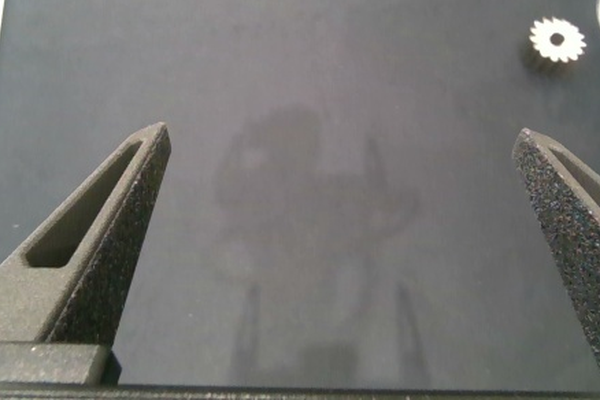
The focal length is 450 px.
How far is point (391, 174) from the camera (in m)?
0.354
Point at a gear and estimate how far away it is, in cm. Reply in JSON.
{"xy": [556, 37], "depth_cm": 37.2}
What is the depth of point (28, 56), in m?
0.402
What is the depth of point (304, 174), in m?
0.356
